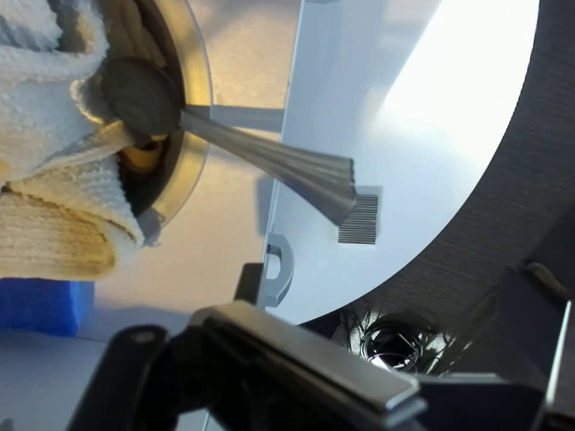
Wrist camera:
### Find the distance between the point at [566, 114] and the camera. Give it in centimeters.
About 131.9 centimeters.

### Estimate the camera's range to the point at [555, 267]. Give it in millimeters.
About 1518 millimeters.

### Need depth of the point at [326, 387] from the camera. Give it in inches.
About 3.1 inches.

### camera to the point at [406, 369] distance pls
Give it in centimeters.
About 172.2 centimeters.

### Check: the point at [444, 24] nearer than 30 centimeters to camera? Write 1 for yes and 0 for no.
0

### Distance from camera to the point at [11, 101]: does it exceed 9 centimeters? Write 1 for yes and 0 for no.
1

